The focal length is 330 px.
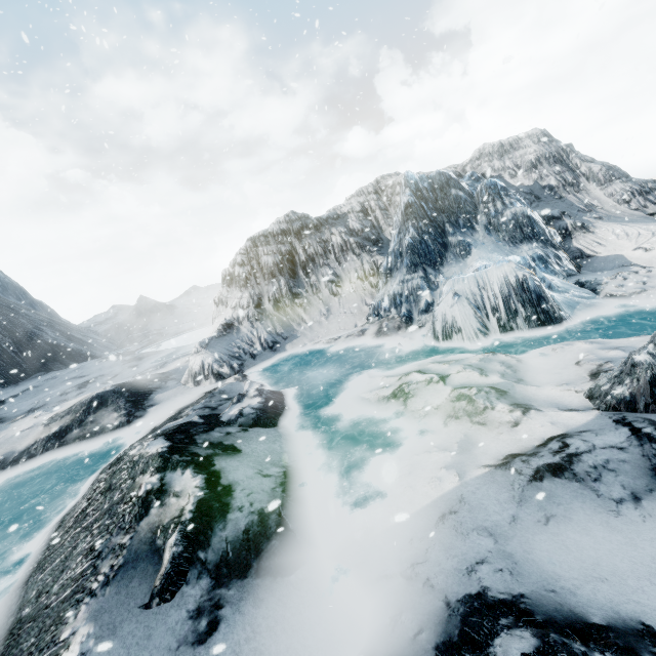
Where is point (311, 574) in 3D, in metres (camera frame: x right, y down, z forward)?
(-0.18, 2.61, 3.47)

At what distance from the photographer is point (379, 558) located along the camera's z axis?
341 centimetres

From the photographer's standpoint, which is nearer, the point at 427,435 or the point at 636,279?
the point at 427,435

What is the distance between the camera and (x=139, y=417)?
9.40 m

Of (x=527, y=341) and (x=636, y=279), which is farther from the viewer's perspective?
(x=636, y=279)

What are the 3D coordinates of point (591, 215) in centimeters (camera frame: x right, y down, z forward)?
(1013, -431, 1259)

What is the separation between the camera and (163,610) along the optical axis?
3.19 meters

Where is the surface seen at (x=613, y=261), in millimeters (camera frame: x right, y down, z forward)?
(8832, -2046, 10148)

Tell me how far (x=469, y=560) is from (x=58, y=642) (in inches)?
155

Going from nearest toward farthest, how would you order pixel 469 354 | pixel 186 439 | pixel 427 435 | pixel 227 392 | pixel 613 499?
1. pixel 613 499
2. pixel 427 435
3. pixel 186 439
4. pixel 469 354
5. pixel 227 392

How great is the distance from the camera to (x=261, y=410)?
6832 mm

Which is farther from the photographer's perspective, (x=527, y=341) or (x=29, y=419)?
(x=29, y=419)

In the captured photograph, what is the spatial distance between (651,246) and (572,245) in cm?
203

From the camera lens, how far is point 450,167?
1767 centimetres

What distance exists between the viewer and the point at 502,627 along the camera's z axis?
7.27 feet

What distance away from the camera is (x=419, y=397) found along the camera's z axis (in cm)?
589

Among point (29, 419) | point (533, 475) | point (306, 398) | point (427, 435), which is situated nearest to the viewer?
point (533, 475)

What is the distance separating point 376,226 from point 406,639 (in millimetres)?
15964

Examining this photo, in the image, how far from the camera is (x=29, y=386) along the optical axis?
743 inches

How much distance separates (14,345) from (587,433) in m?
31.5

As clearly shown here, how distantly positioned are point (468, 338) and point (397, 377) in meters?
2.31

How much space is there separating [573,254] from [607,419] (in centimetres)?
949

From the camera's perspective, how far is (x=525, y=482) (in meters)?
3.52
